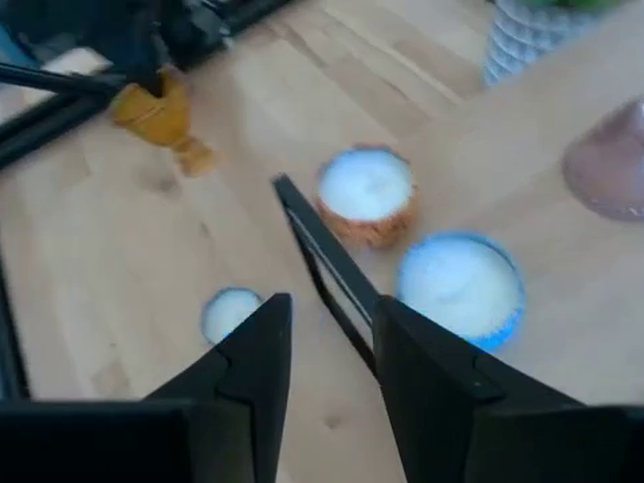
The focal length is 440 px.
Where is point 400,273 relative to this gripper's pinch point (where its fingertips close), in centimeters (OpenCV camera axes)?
(3.6, -0.2, 11.8)

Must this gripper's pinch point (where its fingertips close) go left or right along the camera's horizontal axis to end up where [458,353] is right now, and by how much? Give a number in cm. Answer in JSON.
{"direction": "right", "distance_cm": 1.9}

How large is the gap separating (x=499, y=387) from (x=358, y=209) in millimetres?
191

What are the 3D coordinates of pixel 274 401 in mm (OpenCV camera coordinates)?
(-8, 28, 76)

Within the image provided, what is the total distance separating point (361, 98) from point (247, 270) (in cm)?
25.9

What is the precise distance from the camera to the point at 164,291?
0.45 m

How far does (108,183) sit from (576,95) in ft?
1.67

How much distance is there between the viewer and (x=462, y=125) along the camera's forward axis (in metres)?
0.31

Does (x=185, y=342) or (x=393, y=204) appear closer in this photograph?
(x=393, y=204)

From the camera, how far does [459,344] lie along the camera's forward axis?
0.259 feet

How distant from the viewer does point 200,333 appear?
0.42 meters

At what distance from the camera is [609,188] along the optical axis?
0.25 metres

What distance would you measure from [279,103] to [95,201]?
265 millimetres

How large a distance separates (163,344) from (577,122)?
0.39 meters

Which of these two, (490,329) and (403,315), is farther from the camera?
(490,329)

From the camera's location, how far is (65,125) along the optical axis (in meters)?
0.60

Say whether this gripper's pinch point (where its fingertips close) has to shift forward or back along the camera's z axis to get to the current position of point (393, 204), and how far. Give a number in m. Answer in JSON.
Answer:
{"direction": "forward", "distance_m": 0.141}

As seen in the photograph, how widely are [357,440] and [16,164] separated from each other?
58.6cm

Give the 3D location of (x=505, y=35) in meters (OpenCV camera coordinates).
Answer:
(0.178, -0.201, 0.433)

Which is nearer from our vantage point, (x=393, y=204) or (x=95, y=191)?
(x=393, y=204)

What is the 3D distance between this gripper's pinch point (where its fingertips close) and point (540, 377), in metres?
0.16

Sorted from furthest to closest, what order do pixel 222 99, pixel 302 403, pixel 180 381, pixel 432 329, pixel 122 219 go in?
1. pixel 222 99
2. pixel 122 219
3. pixel 302 403
4. pixel 432 329
5. pixel 180 381

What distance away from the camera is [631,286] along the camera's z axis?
240 mm

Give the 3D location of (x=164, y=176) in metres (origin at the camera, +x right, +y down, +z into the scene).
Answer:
(-0.197, -0.081, 0.532)

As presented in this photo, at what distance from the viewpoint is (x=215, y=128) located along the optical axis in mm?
559

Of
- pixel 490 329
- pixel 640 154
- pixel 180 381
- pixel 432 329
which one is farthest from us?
pixel 640 154

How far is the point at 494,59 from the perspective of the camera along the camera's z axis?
0.47 m
